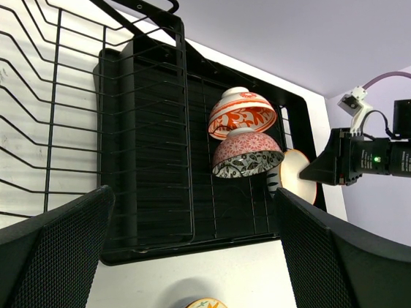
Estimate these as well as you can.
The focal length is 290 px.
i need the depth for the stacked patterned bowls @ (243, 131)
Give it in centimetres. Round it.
45 cm

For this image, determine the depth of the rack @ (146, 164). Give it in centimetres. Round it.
43 cm

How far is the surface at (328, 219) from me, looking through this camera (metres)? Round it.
0.10 m

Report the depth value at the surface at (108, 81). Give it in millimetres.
398 mm

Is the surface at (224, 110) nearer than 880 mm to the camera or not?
yes

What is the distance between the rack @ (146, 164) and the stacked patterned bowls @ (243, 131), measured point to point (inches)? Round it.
6 in

